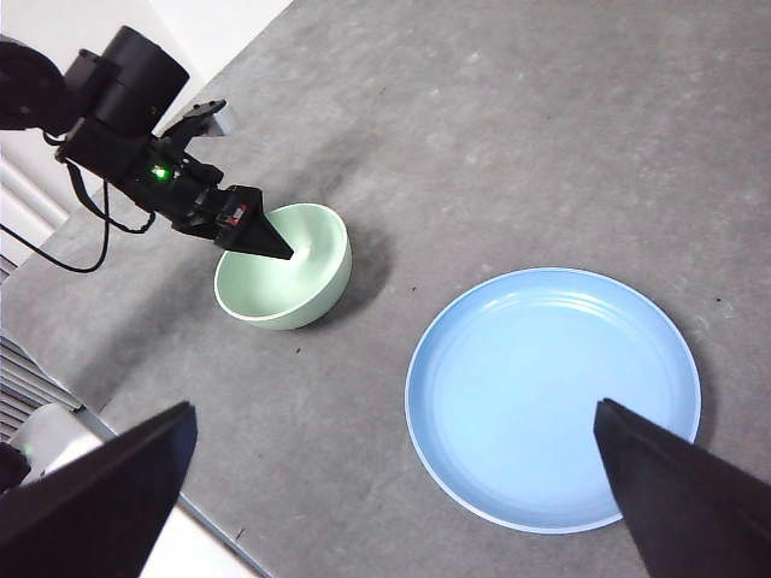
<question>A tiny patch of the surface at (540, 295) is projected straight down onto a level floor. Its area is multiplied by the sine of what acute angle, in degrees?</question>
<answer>61</answer>
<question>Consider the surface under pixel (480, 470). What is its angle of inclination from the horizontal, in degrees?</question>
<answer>7</answer>
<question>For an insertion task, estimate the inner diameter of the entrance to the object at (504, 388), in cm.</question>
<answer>18.7</answer>
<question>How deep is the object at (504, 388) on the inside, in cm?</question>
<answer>1.8</answer>
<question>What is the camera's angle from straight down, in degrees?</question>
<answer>40</answer>
